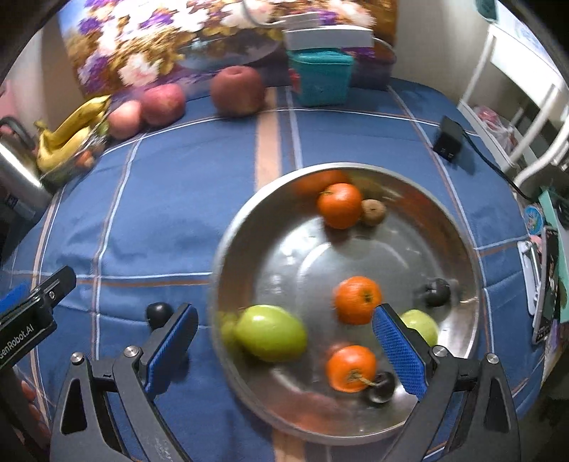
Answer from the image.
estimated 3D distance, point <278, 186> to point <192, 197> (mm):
100
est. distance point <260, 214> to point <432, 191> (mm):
203
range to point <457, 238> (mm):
158
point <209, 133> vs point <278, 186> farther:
point <209, 133>
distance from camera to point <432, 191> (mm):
211
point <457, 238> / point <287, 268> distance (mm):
164
